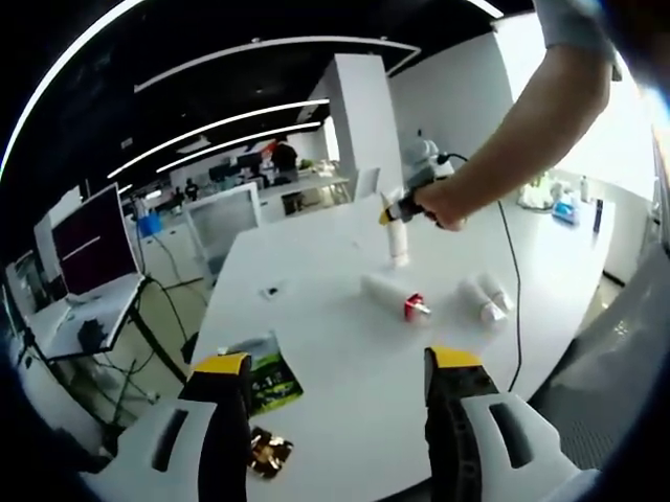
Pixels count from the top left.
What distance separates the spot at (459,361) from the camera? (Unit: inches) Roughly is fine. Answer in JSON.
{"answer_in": 3}
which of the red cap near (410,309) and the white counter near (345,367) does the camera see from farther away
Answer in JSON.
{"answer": "red cap"}
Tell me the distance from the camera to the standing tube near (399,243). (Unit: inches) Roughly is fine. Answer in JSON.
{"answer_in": 19}
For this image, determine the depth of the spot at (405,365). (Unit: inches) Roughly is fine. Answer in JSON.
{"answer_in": 11}
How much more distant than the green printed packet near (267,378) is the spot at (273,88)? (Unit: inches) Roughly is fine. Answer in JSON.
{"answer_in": 116}
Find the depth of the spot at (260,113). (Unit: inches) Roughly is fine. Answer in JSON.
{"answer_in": 162}
